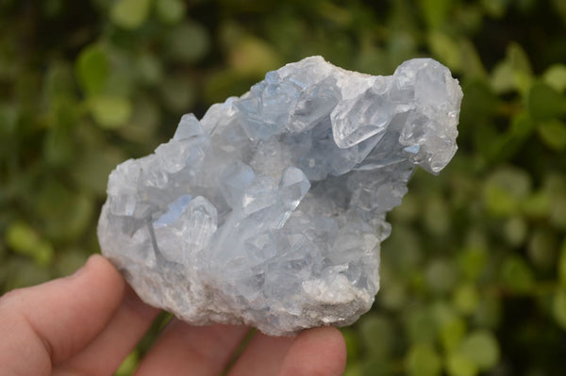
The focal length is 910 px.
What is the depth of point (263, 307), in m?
0.286
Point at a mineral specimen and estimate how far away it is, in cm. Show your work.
Position in the image: (279, 195)
Edge pixels: (129, 280), (460, 90)
Size in pixels = sqrt((460 - 129)**2 + (280 - 90)**2) = 382 px
Actual size ~ 12.1 cm
Depth = focal length * actual size / size in pixels = 910 * 12.1 / 382 = 28.8 cm
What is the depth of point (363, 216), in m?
0.300
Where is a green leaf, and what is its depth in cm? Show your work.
Position in the image: (92, 69)
Edge pixels: (91, 94), (92, 44)
Size in pixels = sqrt((92 - 91)**2 + (94 - 44)**2) = 50 px
Actual size ~ 2.0 cm
Depth = focal length * actual size / size in pixels = 910 * 2.0 / 50 = 36.4 cm
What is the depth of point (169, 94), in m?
0.404
